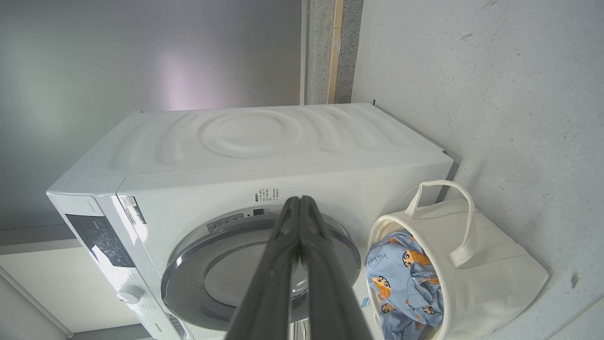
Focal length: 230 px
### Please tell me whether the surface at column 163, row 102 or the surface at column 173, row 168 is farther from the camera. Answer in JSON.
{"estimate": "surface at column 163, row 102"}

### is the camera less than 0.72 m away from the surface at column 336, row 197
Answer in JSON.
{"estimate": true}

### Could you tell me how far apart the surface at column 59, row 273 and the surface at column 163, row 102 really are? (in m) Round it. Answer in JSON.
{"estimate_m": 1.34}

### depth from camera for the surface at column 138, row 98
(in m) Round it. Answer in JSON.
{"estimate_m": 1.15}

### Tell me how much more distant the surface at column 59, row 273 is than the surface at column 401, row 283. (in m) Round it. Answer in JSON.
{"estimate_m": 0.93}

